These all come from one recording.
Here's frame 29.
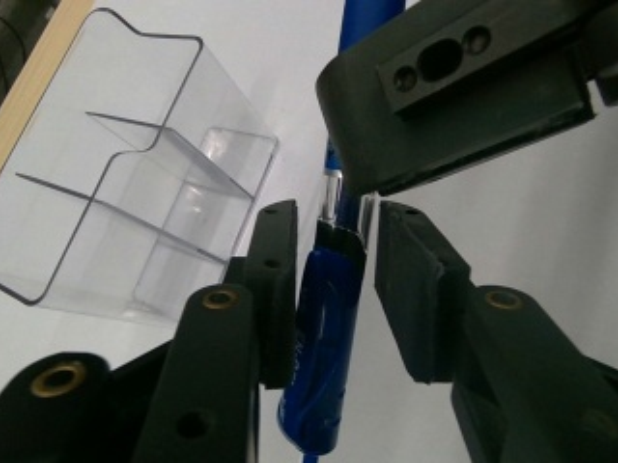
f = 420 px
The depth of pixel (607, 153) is 19.3 centimetres.
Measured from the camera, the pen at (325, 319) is 8.8 centimetres away.
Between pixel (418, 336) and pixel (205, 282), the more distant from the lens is pixel (205, 282).
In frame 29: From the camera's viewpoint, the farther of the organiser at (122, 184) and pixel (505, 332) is the organiser at (122, 184).
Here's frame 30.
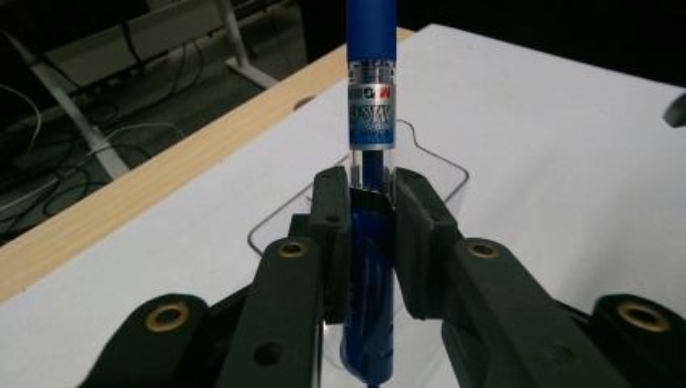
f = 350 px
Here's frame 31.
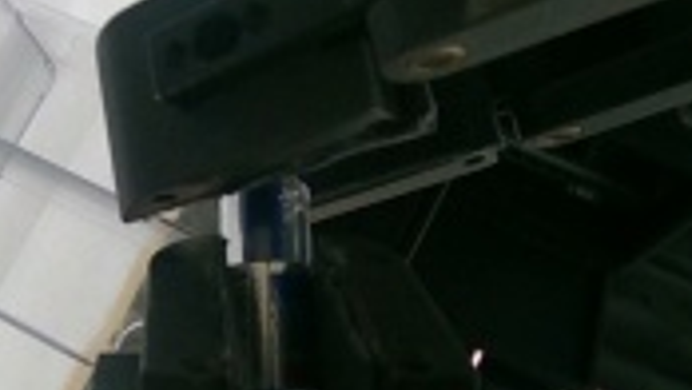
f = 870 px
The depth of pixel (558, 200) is 217.6 centimetres.
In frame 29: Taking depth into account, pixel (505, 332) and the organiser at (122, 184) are 14.9 centimetres apart.
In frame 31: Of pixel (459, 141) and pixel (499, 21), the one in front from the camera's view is pixel (499, 21).
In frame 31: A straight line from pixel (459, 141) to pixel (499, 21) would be 3.6 centimetres long.
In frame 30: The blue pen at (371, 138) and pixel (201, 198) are 28.9 centimetres apart.
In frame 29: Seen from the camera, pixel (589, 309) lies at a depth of 17.6 centimetres.
